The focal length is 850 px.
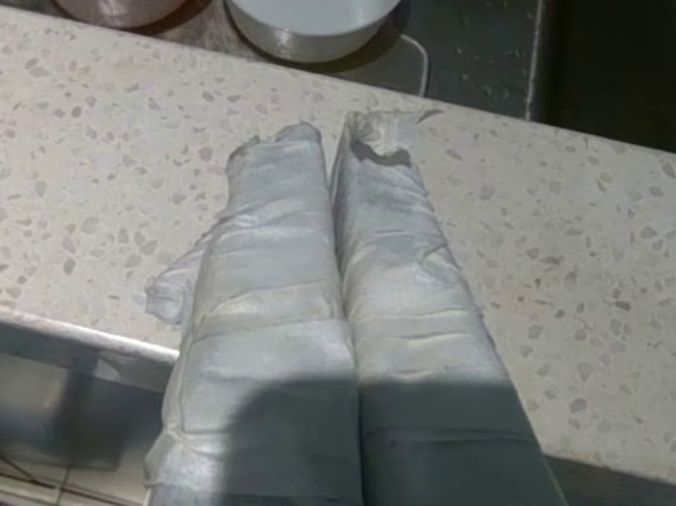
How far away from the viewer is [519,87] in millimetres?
540

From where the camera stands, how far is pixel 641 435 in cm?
23.5

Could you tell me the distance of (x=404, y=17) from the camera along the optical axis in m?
0.553

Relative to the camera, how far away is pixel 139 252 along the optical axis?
0.772 ft

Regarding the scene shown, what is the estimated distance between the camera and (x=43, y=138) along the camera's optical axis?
0.244 metres

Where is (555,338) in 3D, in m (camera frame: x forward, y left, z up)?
(0.242, -0.059, -0.023)

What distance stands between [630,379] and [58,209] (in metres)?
0.166

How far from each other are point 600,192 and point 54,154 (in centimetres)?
16.4

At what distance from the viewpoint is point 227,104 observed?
256 millimetres

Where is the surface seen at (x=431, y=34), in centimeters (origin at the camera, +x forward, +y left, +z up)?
(54.9, -5.8, 14.2)

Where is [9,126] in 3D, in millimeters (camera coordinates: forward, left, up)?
(244, 100, 38)

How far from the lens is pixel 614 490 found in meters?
0.240

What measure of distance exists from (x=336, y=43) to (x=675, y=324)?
32.0cm

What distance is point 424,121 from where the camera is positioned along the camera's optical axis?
0.264 meters

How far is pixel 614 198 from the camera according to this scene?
0.857ft
